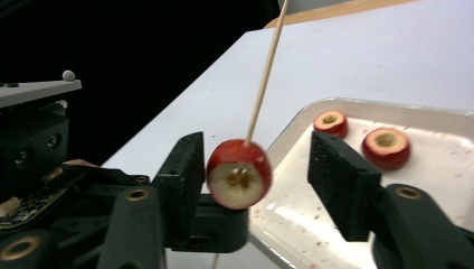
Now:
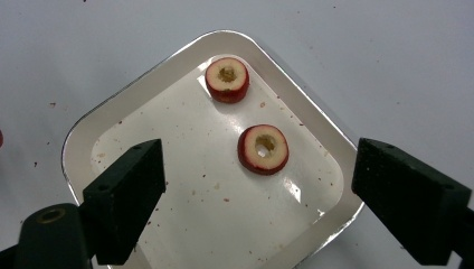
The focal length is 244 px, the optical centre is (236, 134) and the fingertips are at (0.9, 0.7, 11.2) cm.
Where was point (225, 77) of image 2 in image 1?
[328, 122]
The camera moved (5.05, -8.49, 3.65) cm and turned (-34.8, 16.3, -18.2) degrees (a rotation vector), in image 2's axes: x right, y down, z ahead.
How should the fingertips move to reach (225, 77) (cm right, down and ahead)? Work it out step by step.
Match in image 1: (328, 122)
Lens distortion: small
With the camera's turn undone = (328, 122) rotated by (34.8, -16.3, 18.2) degrees = (289, -18)
Parallax in y = -18 - 77 = -95 px
Pixels from centre = -18 - 134 = -152 px
Depth = (focal length × move down - pixels from centre × move ahead) / parallax = (244 × (-8.49) - (-152) × 3.65) / (-95) = (-2071.56 - (-554.8)) / (-95) = -1516.76 / (-95) = 16.0 cm
Right of the camera = (x - centre x) × depth / focal length = (225 - 236) × 16.0 / 244 = -0.7 cm
Down from the camera = (y - centre y) × depth / focal length = (77 - 134) × 16.0 / 244 = -3.7 cm
From the fingertips = (right, down, depth) - fingertips = (-0.7, -3.7, 16.0) - (0.9, 0.7, 11.2) = (-1.6, -4.4, 4.8) cm
Between the fingers? no
